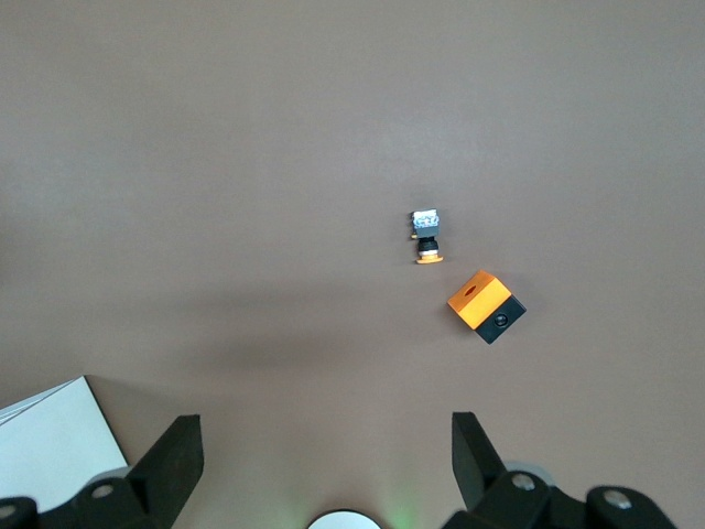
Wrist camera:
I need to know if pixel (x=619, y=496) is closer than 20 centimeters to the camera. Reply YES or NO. YES
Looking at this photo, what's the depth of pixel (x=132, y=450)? around 69.1 centimeters
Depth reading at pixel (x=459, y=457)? around 14.3 centimeters
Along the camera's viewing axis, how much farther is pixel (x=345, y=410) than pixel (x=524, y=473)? around 57.3 centimeters
